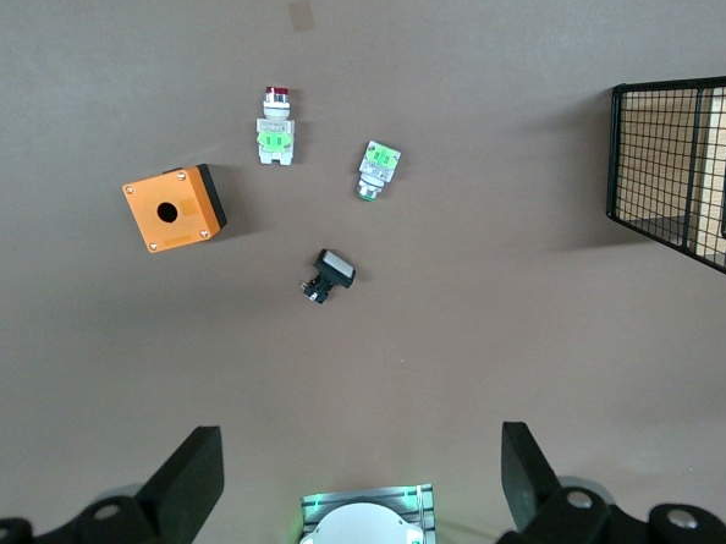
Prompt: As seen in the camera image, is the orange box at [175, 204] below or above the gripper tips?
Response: above

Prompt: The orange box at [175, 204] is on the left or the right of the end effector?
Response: left

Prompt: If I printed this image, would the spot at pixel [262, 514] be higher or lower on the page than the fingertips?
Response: lower

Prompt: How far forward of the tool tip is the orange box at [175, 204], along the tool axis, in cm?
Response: 34.4

